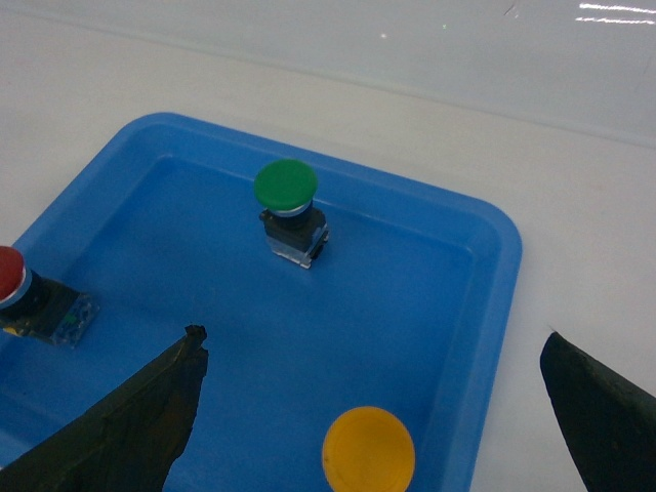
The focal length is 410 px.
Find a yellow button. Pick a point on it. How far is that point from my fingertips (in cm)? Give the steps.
Where the fingertips would meet: pixel (372, 348), depth ≈ 10.1 cm
Yellow button: pixel (368, 449), depth ≈ 17.1 cm
Ahead = object depth - fingertip depth = 17.1 - 10.1 = 7.0 cm
Right of the fingertips ≈ 0.4 cm
Down from the fingertips ≈ 5.8 cm
Distance = sqrt(ahead^2 + right^2 + down^2) = sqrt(7.0^2 + 0.4^2 + 5.8^2) = 9.1 cm
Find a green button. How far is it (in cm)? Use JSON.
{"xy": [285, 185], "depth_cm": 24.6}
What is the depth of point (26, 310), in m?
0.24
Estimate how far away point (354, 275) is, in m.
0.30
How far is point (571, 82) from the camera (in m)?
0.36
